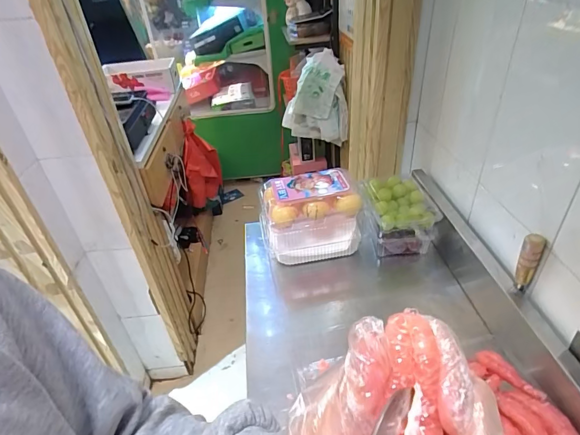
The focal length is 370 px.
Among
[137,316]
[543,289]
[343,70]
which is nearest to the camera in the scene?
[543,289]

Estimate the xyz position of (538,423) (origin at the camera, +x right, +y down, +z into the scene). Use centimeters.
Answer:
(30.6, 25.3, 45.7)

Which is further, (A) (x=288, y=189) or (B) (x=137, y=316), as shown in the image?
(B) (x=137, y=316)

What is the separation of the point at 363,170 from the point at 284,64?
48.37 inches

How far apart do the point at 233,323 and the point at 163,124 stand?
919 mm

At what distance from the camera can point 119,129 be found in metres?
1.046

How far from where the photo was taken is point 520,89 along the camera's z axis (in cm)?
136.8

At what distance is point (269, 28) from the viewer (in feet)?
5.960

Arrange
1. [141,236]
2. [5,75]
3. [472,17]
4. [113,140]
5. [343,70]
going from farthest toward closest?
[343,70] → [141,236] → [113,140] → [5,75] → [472,17]

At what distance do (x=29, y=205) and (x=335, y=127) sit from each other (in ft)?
4.009

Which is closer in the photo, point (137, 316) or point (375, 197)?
point (375, 197)

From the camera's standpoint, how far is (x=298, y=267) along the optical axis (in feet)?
2.631

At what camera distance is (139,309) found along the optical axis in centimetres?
121.9

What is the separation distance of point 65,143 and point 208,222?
124.5cm

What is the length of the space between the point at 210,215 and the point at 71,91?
1.308 m

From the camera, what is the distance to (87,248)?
1050mm

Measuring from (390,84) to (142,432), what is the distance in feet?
2.786

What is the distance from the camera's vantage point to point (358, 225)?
755 millimetres

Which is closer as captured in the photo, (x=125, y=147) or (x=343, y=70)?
(x=125, y=147)

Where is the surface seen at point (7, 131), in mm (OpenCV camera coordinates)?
(-659, -200, 867)

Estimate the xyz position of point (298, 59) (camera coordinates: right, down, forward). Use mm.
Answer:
(41, -790, 1855)

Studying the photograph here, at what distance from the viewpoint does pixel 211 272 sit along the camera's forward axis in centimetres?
196.3

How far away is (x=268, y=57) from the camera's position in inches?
82.95
